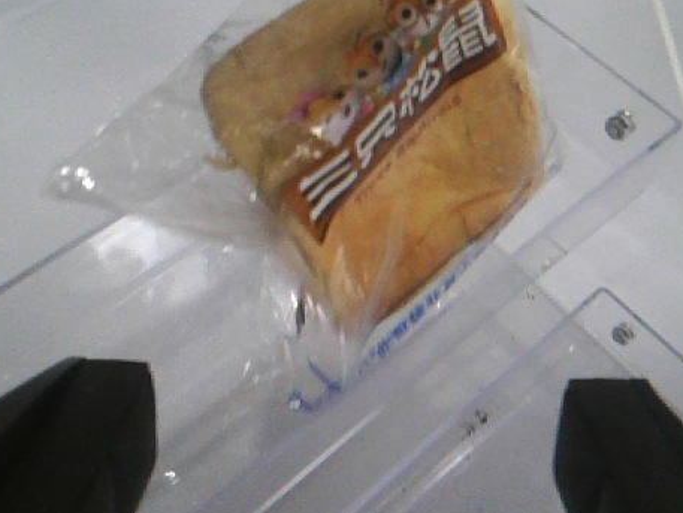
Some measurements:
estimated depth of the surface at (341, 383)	18.9 centimeters
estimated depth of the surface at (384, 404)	30.2 centimeters
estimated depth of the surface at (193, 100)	16.3 centimeters
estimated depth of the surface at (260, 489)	28.5 centimeters
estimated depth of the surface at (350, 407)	30.1 centimeters
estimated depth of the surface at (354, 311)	17.6 centimeters
